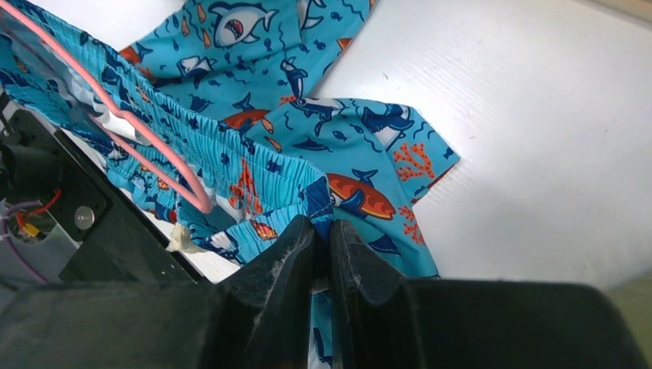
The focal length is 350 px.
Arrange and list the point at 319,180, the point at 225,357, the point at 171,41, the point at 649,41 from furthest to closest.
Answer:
the point at 171,41
the point at 649,41
the point at 319,180
the point at 225,357

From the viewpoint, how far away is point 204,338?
3.3 cm

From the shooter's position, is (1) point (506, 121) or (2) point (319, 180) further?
(1) point (506, 121)

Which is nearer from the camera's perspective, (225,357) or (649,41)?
(225,357)

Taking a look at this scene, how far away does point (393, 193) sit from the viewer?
0.35m

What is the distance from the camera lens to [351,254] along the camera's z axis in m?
0.10

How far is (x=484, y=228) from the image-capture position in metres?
0.34

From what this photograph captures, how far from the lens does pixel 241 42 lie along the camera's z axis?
0.40 metres

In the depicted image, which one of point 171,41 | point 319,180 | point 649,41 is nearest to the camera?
point 319,180

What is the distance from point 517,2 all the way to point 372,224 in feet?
0.86

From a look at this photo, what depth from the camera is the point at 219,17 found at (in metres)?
0.40

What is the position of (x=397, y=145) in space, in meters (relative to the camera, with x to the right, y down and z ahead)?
(0.073, -0.040, 0.356)

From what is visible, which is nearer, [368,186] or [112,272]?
[368,186]

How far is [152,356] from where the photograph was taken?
3.0cm

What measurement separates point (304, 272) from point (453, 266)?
28.5 cm

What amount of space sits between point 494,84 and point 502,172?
0.09 metres

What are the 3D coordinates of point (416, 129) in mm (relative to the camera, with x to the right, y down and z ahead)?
(92, -56, 353)

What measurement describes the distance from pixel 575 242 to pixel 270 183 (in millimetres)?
309

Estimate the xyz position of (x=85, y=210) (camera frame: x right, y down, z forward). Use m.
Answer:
(-0.302, 0.032, 0.440)

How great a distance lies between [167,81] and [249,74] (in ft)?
0.35

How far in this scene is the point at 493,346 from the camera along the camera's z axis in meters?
0.03

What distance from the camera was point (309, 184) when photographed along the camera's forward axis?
0.479 ft

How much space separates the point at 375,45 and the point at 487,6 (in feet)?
0.38
